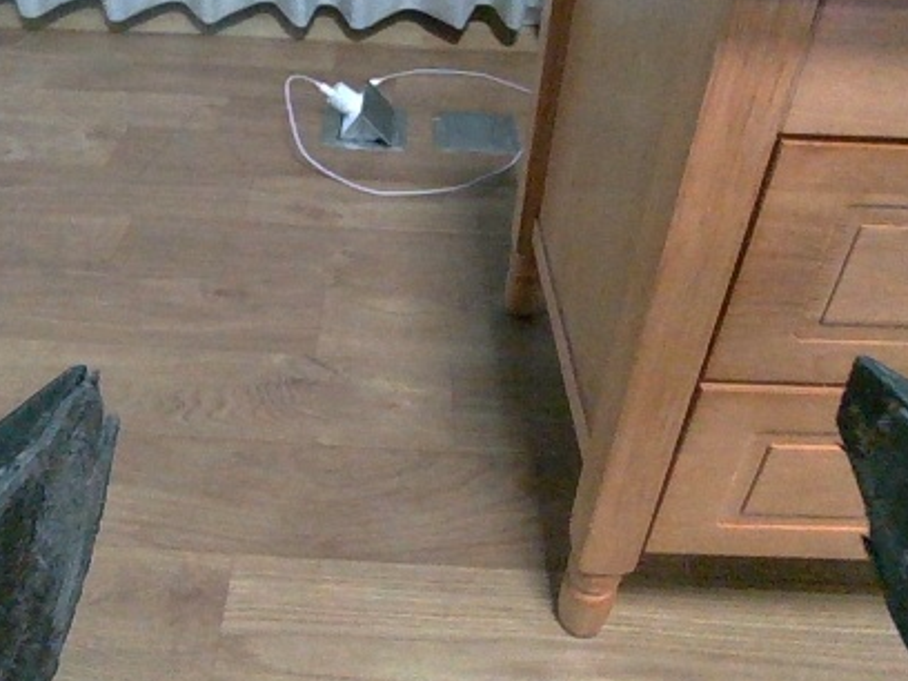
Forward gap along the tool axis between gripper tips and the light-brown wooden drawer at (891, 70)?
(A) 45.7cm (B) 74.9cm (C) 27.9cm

C

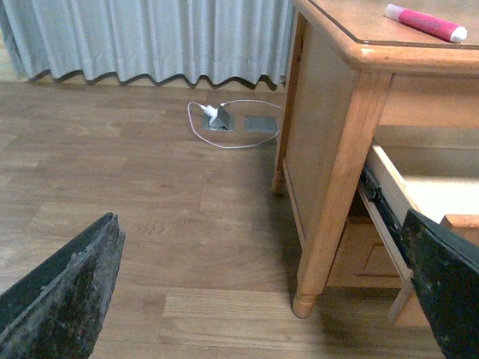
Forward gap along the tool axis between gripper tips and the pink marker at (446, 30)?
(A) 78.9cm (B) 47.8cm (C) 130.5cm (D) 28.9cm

D

